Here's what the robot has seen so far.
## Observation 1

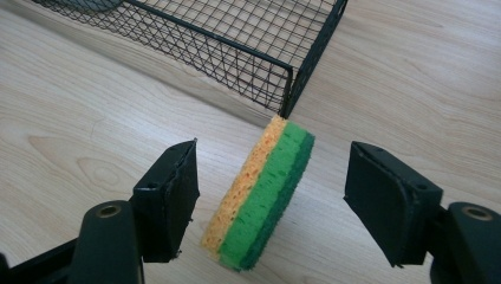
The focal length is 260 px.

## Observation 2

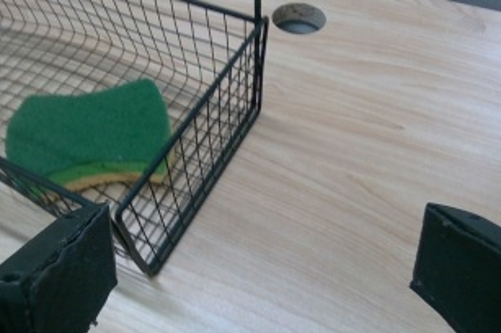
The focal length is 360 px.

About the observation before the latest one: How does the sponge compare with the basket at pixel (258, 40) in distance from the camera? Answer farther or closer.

closer

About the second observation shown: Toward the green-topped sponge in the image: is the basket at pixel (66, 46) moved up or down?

down

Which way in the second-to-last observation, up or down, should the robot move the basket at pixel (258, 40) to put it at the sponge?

down

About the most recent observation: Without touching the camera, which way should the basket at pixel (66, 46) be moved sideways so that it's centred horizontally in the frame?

right

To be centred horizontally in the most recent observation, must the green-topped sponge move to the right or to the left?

right

